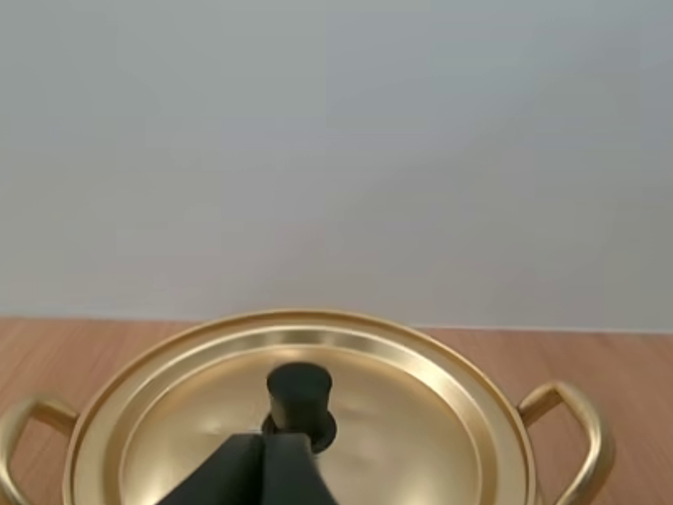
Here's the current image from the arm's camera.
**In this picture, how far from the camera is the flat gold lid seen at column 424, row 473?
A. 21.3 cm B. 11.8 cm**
A

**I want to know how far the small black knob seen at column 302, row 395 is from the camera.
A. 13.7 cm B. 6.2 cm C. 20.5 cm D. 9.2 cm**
C

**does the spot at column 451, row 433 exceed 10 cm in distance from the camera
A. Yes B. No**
A

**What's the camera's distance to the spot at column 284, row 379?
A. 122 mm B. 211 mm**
B

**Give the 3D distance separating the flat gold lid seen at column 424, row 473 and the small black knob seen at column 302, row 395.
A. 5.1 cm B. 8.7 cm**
A

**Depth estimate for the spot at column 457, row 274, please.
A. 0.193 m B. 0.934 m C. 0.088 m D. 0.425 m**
D

